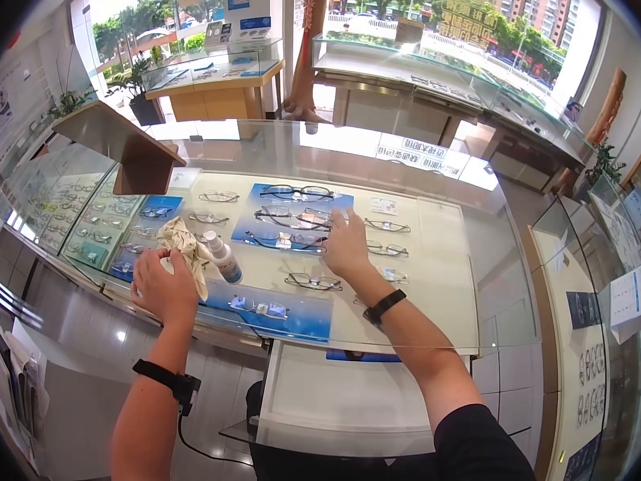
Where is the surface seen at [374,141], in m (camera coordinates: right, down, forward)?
(0.632, -1.171, 2.688)

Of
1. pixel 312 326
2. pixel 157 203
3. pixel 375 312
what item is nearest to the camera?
pixel 375 312

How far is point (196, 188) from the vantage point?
2.450ft

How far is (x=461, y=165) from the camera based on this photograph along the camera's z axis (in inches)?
103.25

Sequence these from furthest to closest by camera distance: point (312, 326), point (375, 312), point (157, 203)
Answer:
point (157, 203), point (312, 326), point (375, 312)

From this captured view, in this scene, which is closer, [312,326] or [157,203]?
[312,326]

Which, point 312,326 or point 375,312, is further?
point 312,326

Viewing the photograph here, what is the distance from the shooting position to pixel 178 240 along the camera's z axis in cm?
36.6

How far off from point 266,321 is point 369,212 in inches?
17.02

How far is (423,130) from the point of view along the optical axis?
1.78 m

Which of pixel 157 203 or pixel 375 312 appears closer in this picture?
pixel 375 312

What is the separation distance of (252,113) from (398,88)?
1139 mm

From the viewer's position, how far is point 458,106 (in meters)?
1.46

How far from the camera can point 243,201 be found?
0.73 m

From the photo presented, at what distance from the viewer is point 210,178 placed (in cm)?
77.2

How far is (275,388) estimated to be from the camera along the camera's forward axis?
19.78 inches

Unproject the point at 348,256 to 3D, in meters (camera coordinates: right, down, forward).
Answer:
(0.055, 0.030, 0.474)

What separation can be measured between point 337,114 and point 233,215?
1.61m

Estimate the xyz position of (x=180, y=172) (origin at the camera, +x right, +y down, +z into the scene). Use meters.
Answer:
(-0.515, -0.253, 0.777)

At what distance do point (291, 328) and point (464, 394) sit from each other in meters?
0.37

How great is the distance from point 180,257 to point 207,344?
0.95m

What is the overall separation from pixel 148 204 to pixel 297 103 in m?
1.74

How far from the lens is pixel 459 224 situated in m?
0.72
